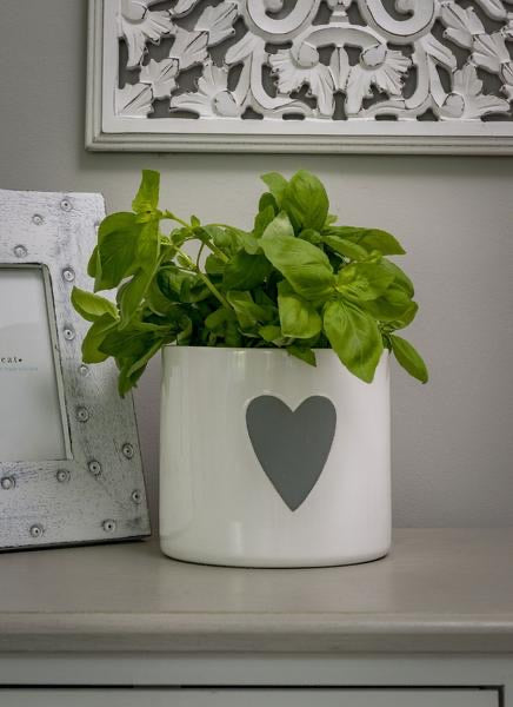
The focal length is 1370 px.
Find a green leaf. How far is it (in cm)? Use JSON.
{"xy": [298, 261], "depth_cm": 81.0}
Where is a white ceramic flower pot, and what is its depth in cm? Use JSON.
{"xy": [273, 460], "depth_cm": 84.6}
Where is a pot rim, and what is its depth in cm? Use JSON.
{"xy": [248, 348], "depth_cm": 85.4}
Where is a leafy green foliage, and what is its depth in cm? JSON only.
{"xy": [245, 284], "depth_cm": 85.0}
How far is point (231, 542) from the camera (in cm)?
84.9
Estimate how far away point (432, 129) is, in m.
1.08
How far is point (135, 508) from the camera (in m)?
0.96
